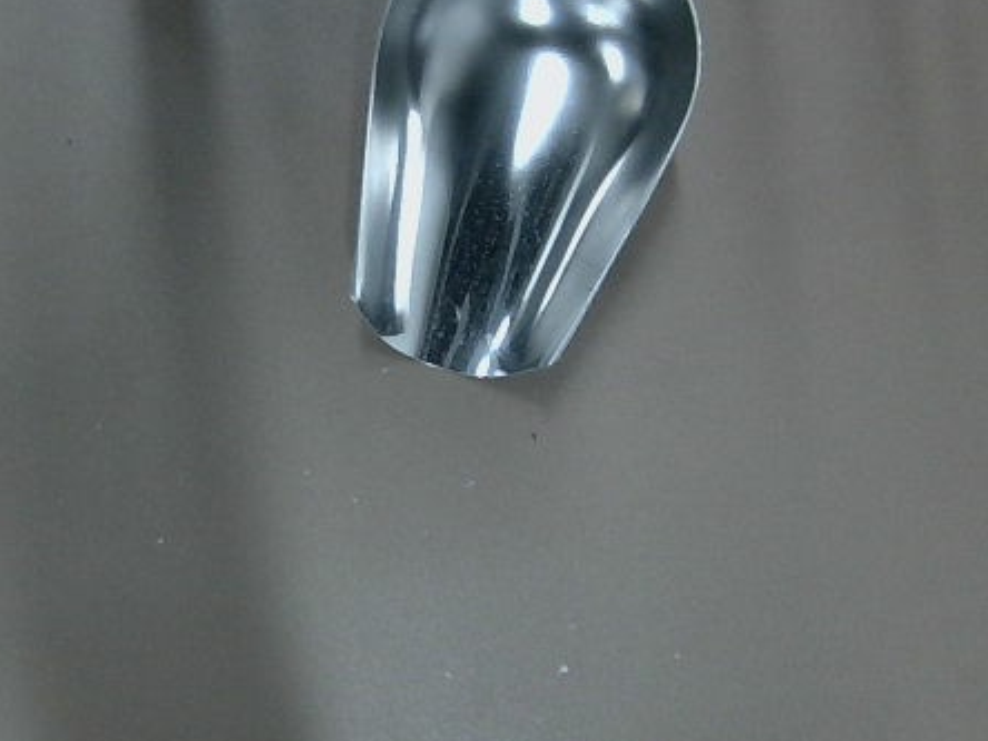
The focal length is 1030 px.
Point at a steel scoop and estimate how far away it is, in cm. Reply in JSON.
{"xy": [524, 170], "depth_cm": 32.3}
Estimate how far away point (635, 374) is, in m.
0.349
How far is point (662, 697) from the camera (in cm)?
34.8
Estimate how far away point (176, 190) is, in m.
0.348
